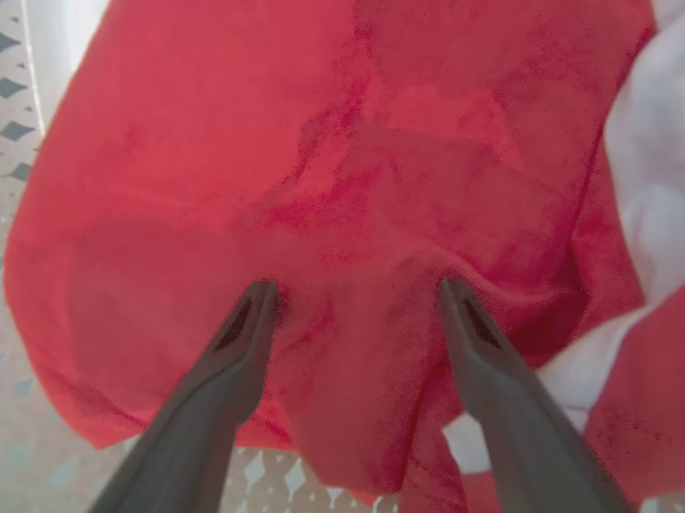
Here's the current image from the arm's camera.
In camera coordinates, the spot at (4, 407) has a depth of 0.124 m.
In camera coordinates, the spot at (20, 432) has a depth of 0.122 m.
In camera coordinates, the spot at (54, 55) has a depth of 0.136 m.
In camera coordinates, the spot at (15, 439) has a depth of 0.121 m.
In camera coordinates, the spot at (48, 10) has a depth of 0.131 m.
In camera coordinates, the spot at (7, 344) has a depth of 0.133 m.
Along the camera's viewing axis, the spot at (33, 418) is 0.127 m out.
